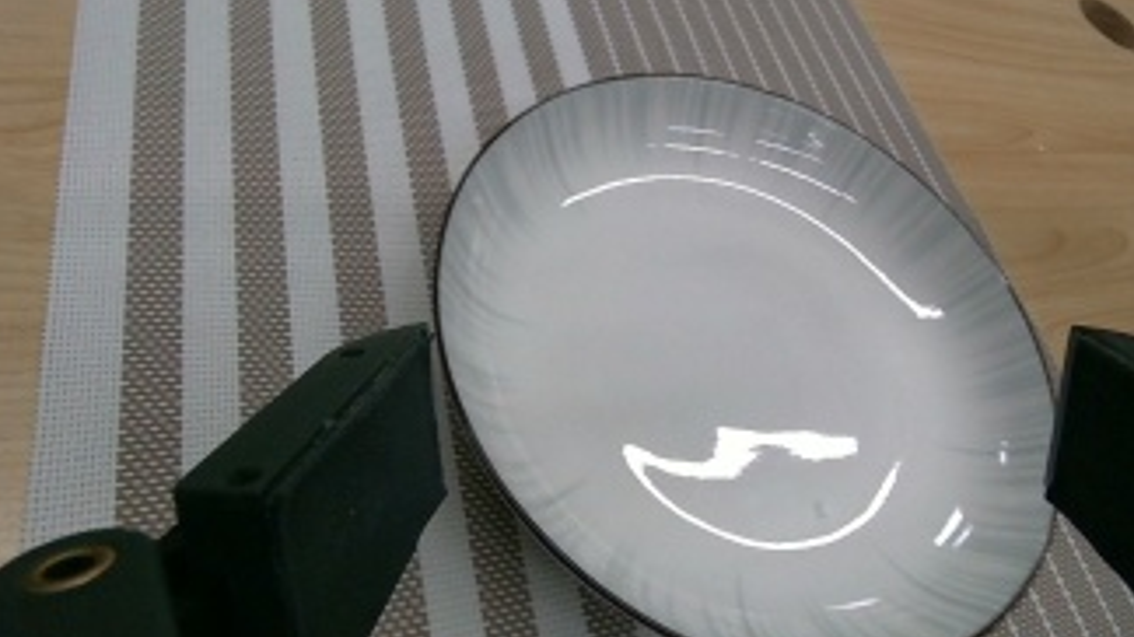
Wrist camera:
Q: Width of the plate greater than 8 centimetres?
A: Yes.
